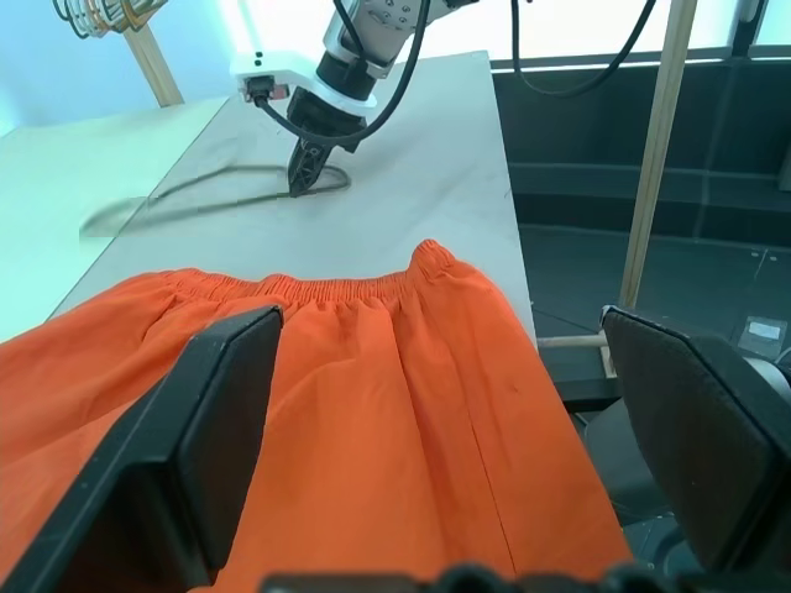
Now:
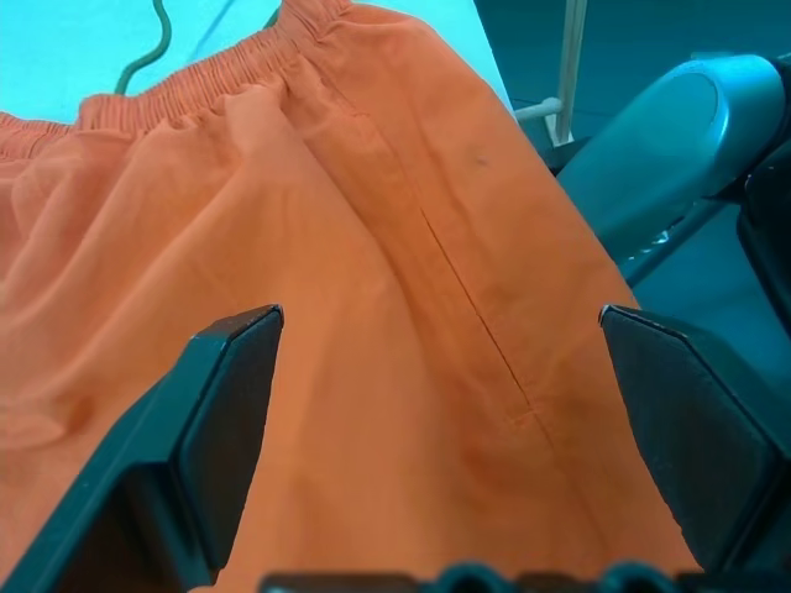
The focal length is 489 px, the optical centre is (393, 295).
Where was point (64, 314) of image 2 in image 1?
hidden
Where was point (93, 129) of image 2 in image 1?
[253, 294]
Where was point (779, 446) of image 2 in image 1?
on the gripper
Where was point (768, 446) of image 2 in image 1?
on the gripper
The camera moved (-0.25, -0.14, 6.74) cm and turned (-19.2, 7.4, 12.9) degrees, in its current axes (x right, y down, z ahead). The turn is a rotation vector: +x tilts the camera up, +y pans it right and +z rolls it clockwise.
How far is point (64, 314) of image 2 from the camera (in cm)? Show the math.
In image 1: hidden, so can't triangulate
Depth: about 17.1 cm
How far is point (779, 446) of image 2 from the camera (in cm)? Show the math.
In image 1: it moves with the camera, so can't triangulate
Depth: about 6.0 cm
